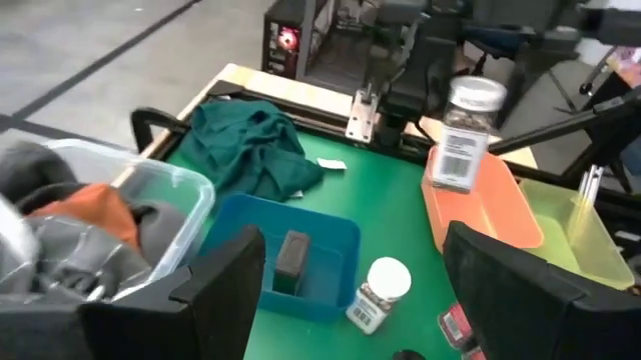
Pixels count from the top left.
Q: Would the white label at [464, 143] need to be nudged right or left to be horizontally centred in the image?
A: left
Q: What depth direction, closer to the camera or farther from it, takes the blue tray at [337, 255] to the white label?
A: closer
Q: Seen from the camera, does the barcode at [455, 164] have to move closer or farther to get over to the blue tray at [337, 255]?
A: farther
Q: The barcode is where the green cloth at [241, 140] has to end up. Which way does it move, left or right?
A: right
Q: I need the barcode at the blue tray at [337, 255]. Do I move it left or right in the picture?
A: left
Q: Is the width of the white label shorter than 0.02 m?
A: nope
